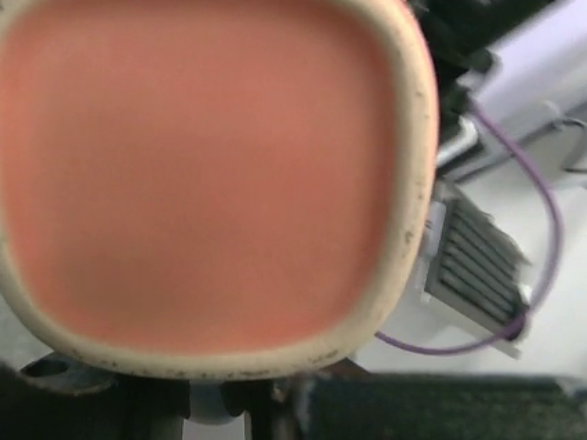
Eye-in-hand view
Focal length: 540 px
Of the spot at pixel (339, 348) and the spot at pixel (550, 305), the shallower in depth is the spot at pixel (339, 348).
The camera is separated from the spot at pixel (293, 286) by 2.8 inches.
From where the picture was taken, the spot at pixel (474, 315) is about 34.7 inches away.
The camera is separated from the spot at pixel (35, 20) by 2.4 inches.
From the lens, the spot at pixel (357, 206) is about 2.8 inches away.
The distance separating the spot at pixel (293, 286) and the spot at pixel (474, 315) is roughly 34.2 inches.
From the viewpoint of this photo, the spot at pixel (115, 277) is 2.8 inches away.
